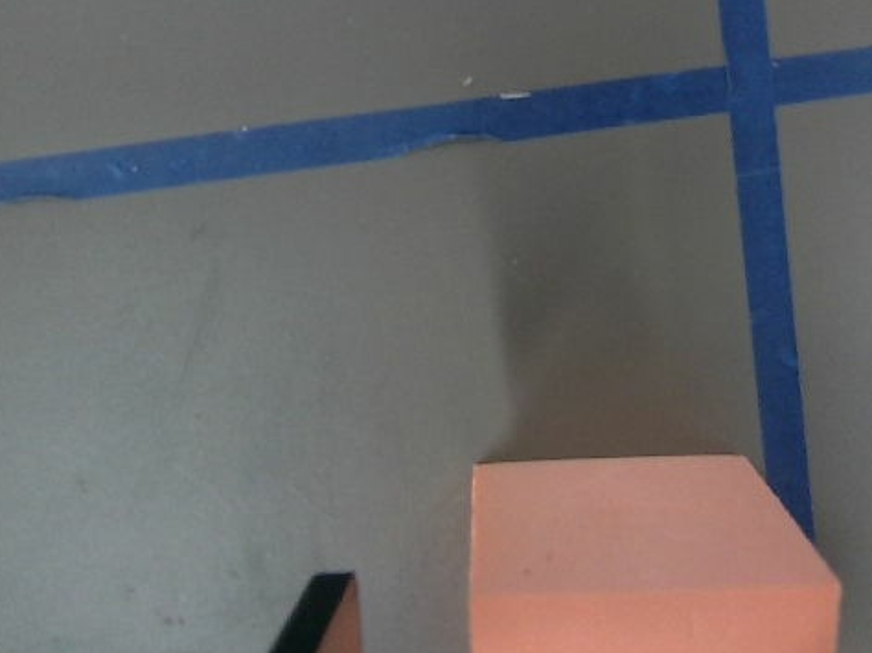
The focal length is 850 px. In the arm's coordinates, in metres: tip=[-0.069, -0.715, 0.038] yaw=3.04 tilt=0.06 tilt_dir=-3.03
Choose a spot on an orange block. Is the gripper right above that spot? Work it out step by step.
Orange block: pixel (646, 589)
Where the gripper would land: (613, 588)
Offset right in the image ≈ 0.002 m
Offset up in the image ≈ 0.012 m
Image right, in the arm's axes = (cos(yaw), sin(yaw)) = (cos(3.04), sin(3.04)) = (-0.995, 0.101)
Image up, in the arm's axes = (-sin(yaw), cos(yaw)) = (-0.101, -0.995)
Move = offset right × image right + offset up × image up = 0.002 × (-0.995, 0.101) + 0.012 × (-0.101, -0.995) = (-0.003, -0.012) m
Goal = tip + move = (-0.069, -0.715) + (-0.003, -0.012) = (-0.072, -0.727) m
Distance to move = √((-0.003)² + (-0.012)²) = 0.012 m
Lined up (within 0.02 m)? 0.012 < 0.02, so yes
